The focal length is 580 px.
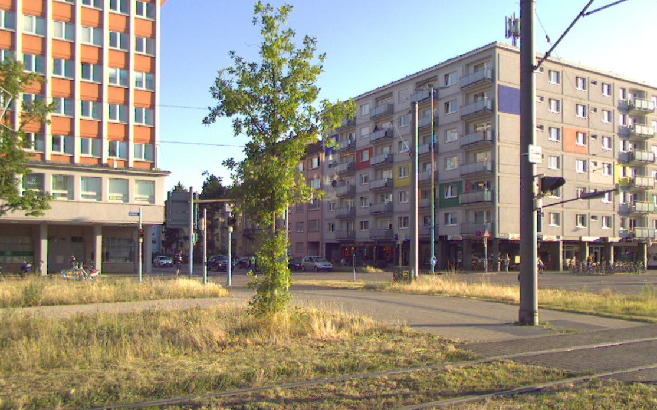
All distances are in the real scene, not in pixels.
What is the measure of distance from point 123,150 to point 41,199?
442 inches

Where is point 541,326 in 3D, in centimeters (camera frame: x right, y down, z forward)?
(405, 224, 1122)

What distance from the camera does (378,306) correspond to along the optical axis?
13.7 meters

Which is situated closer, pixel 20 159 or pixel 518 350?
pixel 518 350

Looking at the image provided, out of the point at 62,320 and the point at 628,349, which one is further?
the point at 62,320

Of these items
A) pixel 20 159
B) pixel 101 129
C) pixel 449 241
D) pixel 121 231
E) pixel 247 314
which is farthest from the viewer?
pixel 449 241

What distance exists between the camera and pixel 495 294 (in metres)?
16.9

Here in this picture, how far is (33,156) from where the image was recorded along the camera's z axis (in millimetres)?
41925

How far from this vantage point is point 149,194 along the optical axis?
47.0 metres

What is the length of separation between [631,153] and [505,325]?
213 ft

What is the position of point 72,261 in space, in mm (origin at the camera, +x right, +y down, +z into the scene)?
(-19233, 4059, 42492)

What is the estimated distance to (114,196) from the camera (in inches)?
1777

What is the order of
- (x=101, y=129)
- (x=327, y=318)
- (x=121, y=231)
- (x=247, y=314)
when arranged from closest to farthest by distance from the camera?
(x=247, y=314) → (x=327, y=318) → (x=101, y=129) → (x=121, y=231)

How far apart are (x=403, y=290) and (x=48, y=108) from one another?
35475 millimetres

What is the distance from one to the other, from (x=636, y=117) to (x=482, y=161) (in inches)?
986

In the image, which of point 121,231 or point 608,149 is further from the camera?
point 608,149

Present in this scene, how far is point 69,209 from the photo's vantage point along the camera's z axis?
43.1 meters

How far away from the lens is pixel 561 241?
65.4 meters

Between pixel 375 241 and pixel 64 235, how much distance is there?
119 ft

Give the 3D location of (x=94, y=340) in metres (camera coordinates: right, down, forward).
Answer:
(-3.75, 2.08, 8.97)

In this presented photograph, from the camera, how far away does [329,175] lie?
79654 mm

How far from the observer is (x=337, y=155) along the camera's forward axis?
7843cm

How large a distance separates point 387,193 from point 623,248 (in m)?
29.3
